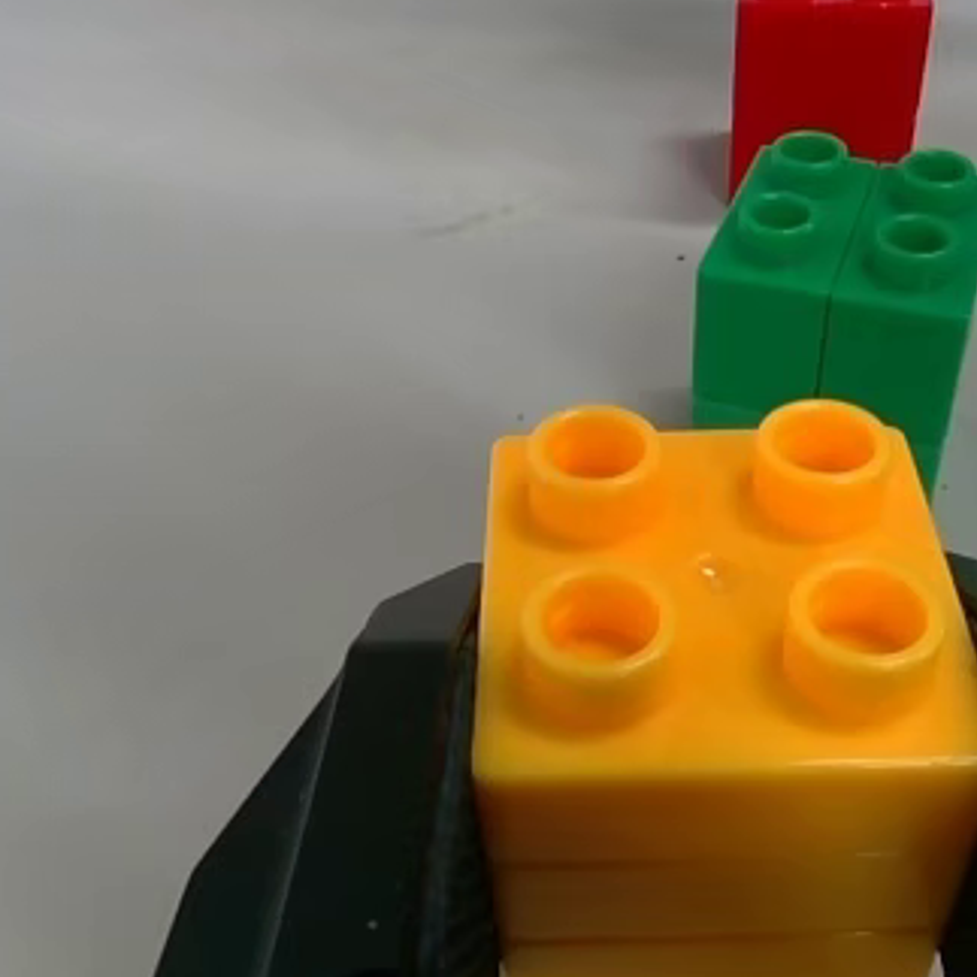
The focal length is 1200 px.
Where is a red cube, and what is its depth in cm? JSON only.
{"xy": [833, 34], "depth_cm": 19.2}
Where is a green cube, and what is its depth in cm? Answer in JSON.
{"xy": [848, 307], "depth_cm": 13.8}
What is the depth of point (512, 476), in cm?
9.1
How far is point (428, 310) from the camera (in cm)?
19.5
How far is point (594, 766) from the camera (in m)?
0.070
